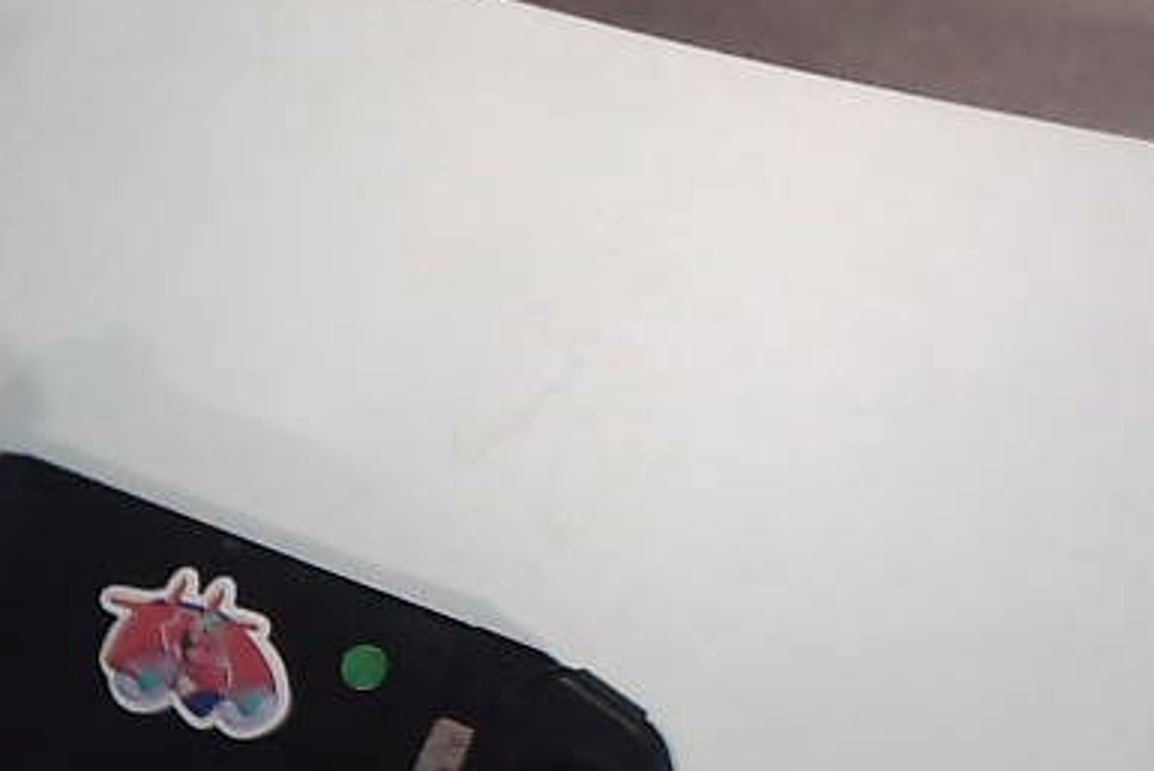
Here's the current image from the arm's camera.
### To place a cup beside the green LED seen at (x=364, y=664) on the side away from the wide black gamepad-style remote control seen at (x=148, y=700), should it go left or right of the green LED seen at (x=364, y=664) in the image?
right

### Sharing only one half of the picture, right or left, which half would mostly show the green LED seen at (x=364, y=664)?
left

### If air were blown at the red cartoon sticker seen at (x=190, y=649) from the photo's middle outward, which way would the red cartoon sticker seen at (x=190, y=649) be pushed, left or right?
left

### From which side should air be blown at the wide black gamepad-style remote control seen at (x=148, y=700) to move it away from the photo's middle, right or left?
right

